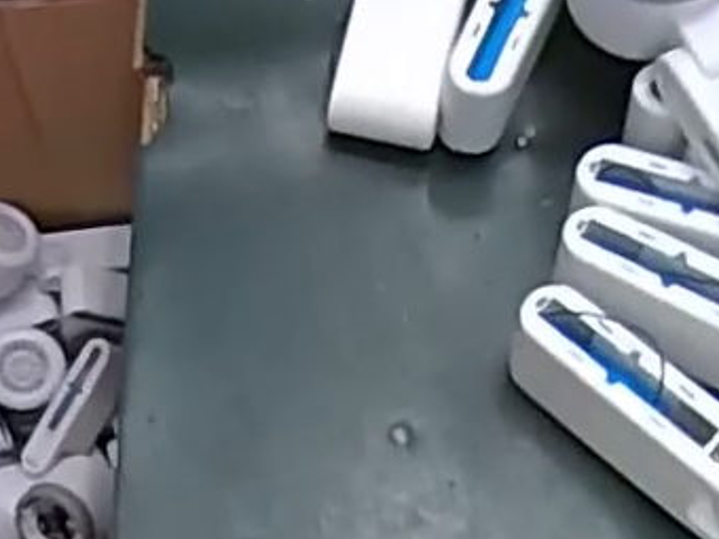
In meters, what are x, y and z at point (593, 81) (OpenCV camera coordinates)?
(0.086, -0.069, 0.459)

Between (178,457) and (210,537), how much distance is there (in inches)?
1.28

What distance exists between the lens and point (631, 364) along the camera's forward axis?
0.382 meters

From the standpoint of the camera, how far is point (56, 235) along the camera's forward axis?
3.008 ft

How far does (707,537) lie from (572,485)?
1.85 inches

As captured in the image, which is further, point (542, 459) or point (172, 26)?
point (172, 26)

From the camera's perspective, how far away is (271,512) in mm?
397

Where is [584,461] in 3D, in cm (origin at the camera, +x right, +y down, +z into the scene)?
(7.6, 6.5, 41.0)

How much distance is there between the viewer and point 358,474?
0.406 metres

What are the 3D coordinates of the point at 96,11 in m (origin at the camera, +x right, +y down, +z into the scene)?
(-0.153, -0.150, 0.734)

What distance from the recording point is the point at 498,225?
1.495ft

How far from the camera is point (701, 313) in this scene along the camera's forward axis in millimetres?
390

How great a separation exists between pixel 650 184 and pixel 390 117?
98mm

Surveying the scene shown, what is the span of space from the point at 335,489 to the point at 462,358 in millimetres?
65

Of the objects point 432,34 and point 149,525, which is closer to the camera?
point 149,525

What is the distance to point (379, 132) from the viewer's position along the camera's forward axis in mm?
455

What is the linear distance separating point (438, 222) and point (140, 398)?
0.126 m

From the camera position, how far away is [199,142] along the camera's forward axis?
1.469 ft

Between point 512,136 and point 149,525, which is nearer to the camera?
point 149,525

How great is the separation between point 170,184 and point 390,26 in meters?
0.099

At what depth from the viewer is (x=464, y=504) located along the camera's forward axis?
40.0 cm
